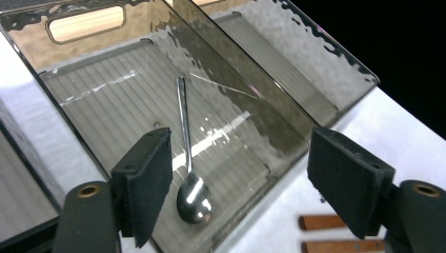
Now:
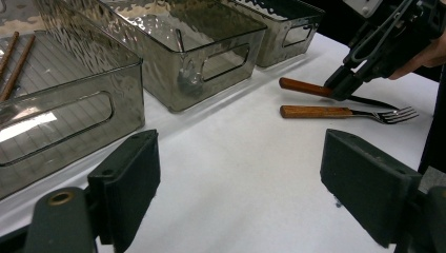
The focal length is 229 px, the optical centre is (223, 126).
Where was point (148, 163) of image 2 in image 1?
on the gripper
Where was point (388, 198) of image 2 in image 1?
on the gripper
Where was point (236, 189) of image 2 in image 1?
out of view
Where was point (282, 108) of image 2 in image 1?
[306, 247]
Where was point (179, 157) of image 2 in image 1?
out of view
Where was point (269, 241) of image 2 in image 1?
out of view
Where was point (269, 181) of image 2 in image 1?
out of view
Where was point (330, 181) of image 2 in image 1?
on the gripper
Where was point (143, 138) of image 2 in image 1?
on the gripper
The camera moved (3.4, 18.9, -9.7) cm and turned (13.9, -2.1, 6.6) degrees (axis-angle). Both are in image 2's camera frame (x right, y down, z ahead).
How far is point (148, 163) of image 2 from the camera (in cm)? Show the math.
Match in image 1: it moves with the camera, so can't triangulate
Estimated depth ≈ 8.7 cm
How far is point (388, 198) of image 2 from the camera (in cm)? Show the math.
Match in image 1: it moves with the camera, so can't triangulate
Estimated depth ≈ 6.5 cm
